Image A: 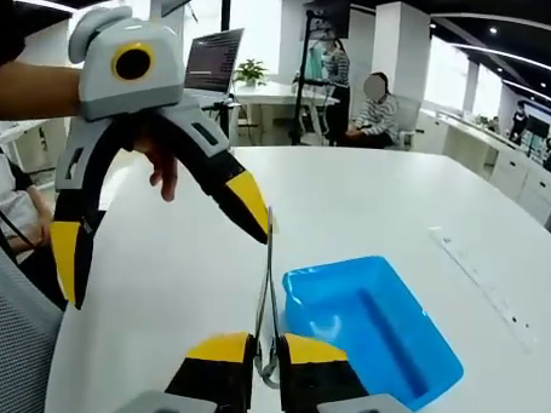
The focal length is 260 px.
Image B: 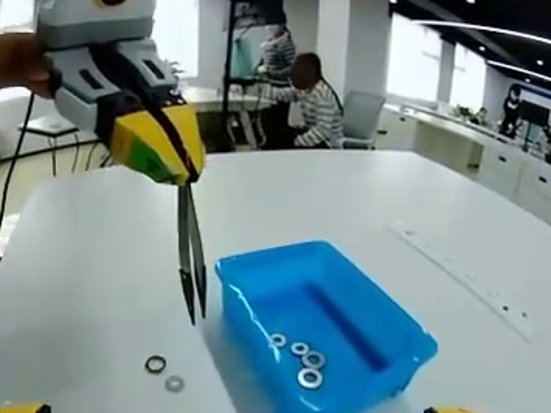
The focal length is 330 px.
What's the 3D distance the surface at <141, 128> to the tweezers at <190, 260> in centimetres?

8.6

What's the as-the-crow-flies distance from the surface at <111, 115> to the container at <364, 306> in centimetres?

25.2

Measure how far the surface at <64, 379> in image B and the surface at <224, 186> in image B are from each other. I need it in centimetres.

45.0

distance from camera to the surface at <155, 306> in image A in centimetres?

24.6

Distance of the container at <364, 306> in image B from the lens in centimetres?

28.2

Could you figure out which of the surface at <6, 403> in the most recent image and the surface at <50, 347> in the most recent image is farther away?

surface at <50, 347> in the most recent image

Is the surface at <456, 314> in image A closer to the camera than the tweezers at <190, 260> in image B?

no

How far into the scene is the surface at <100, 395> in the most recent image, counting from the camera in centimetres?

18.9

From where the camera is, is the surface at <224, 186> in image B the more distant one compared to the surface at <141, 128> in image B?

yes

